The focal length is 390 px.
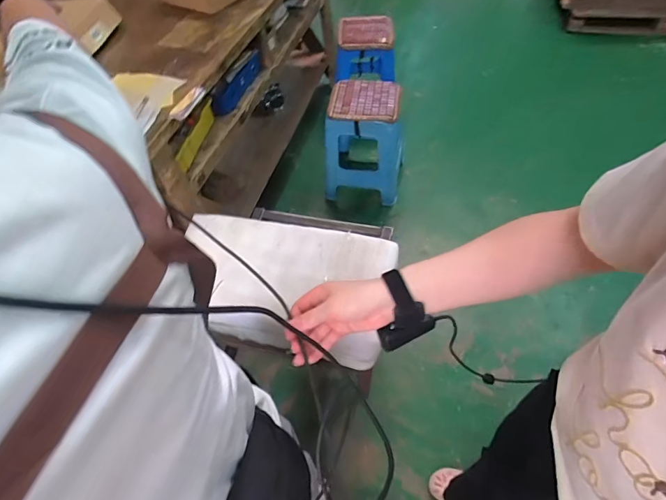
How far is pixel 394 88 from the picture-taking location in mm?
1623

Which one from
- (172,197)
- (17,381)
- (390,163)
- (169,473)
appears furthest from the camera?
(390,163)

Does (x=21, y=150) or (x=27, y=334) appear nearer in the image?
(x=27, y=334)

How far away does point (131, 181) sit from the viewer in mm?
263

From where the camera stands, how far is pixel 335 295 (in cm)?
45.4

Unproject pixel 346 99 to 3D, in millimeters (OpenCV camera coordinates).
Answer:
(59, -633, 1612)

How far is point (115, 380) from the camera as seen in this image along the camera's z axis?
0.743 feet

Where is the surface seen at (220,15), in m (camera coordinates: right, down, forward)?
(-0.411, -0.861, 1.405)

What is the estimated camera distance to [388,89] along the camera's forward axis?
64.18 inches

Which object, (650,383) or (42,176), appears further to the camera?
(650,383)

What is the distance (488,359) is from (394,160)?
0.905 meters

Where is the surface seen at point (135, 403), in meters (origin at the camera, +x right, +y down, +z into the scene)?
(-0.118, 0.092, 0.244)

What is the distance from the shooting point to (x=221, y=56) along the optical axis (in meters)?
1.213

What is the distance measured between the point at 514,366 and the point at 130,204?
1.511 metres

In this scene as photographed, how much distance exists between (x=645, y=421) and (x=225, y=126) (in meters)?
1.396

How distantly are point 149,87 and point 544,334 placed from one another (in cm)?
154.3

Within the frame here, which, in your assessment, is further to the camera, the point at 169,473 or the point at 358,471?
the point at 358,471

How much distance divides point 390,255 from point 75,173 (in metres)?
0.917

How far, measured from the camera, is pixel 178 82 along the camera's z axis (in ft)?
3.700

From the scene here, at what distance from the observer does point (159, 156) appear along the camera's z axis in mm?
1068

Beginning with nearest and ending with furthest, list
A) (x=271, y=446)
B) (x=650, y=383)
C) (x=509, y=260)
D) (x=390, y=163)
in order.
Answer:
(x=650, y=383) < (x=509, y=260) < (x=271, y=446) < (x=390, y=163)

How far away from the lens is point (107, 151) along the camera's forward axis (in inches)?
10.36

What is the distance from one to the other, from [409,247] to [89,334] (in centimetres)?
162.5
